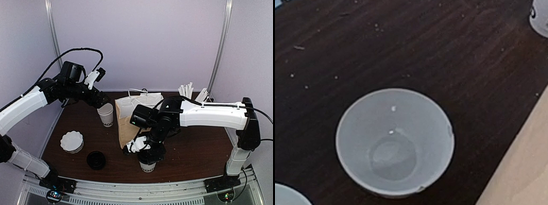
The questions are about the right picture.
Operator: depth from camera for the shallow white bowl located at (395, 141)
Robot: roughly 40 centimeters
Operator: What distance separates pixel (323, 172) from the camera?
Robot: roughly 39 centimeters
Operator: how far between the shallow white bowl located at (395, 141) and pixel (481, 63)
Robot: roughly 18 centimeters
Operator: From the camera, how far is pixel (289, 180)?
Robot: roughly 38 centimeters
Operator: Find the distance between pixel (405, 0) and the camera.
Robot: roughly 55 centimeters
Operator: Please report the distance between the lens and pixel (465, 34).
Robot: roughly 52 centimeters
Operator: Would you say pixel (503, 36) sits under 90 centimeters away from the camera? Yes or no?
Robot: yes
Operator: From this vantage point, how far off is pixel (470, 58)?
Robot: roughly 50 centimeters
